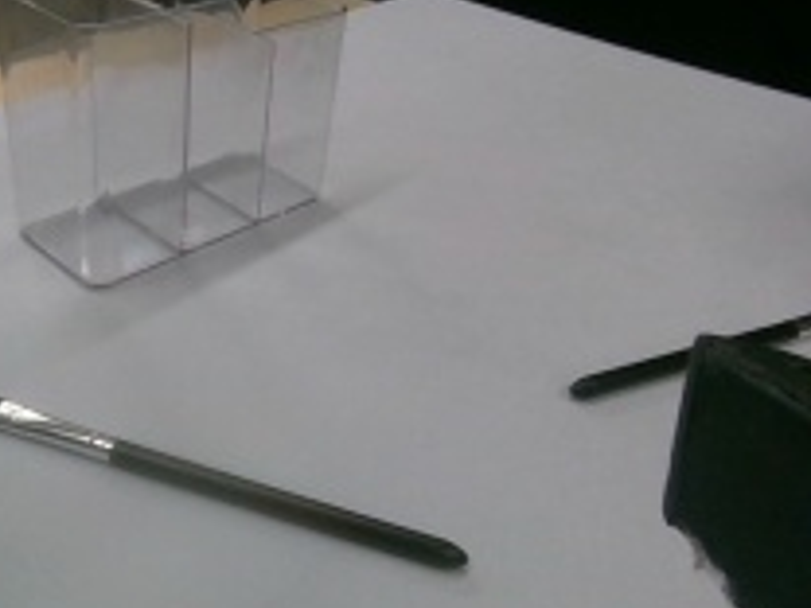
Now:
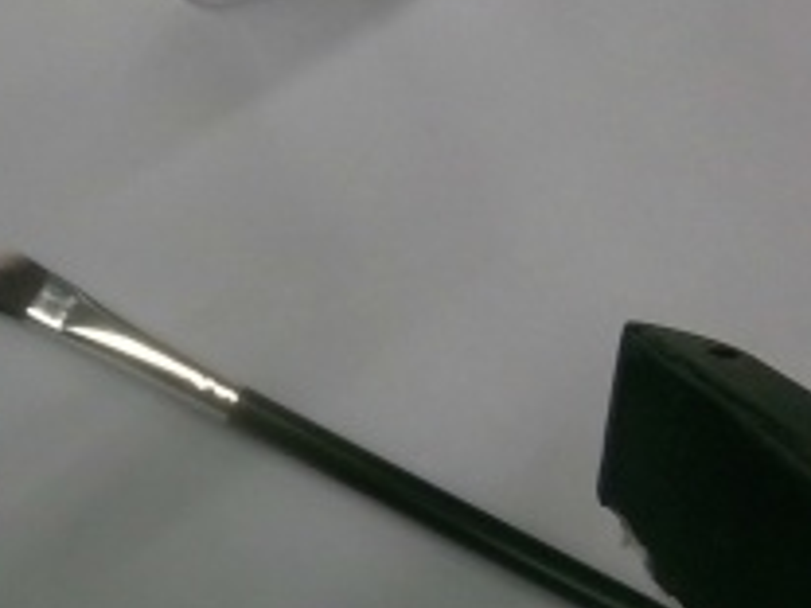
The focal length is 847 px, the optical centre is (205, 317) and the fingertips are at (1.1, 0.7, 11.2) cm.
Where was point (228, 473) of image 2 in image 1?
[112, 486]
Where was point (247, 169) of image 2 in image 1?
[121, 355]
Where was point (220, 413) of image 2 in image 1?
[103, 455]
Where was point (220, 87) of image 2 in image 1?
[104, 323]
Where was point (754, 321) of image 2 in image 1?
[435, 408]
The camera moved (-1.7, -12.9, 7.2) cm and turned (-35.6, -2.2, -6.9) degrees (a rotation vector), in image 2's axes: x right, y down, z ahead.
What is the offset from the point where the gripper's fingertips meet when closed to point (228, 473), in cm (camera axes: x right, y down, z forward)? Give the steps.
In image 1: (112, 486)
Lens distortion: small
Without the rotation = (112, 486) rotated by (35.6, 2.2, 6.9) degrees = (153, -76)
Parallax in y = -76 - 473 = -549 px
Pixels from centre = -76 - 317 = -393 px
Depth = (focal length · move down - pixels from centre · move ahead) / parallax = (847 · (-12.9) - (-393) · 7.2) / (-549) = (-10926.3 - (-2829.6)) / (-549) = -8096.7 / (-549) = 14.7 cm
Right of the camera = (x - centre x) · depth / focal length = (228 - 205) · 14.7 / 847 = 0.4 cm
Down from the camera = (y - centre y) · depth / focal length = (473 - 317) · 14.7 / 847 = 2.7 cm
Offset = (right, down, depth) - fingertips = (0.4, 2.7, 14.7) - (1.1, 0.7, 11.2) = (-0.7, 2.0, 3.5) cm
Between the fingers? no
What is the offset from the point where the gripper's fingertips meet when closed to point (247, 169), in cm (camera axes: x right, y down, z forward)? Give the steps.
In image 1: (121, 355)
Lens distortion: small
Without the rotation = (121, 355) rotated by (35.6, 2.2, 6.9) degrees = (174, -243)
Parallax in y = -243 - 169 = -412 px
Pixels from centre = -243 - 317 = -560 px
Depth = (focal length · move down - pixels from centre · move ahead) / parallax = (847 · (-12.9) - (-560) · 7.2) / (-412) = (-10926.3 - (-4032)) / (-412) = -6894.3 / (-412) = 16.7 cm
Right of the camera = (x - centre x) · depth / focal length = (247 - 205) · 16.7 / 847 = 0.8 cm
Down from the camera = (y - centre y) · depth / focal length = (169 - 317) · 16.7 / 847 = -2.9 cm
Offset = (right, down, depth) - fingertips = (0.8, -2.9, 16.7) - (1.1, 0.7, 11.2) = (-0.3, -3.6, 5.5) cm
Between the fingers? no
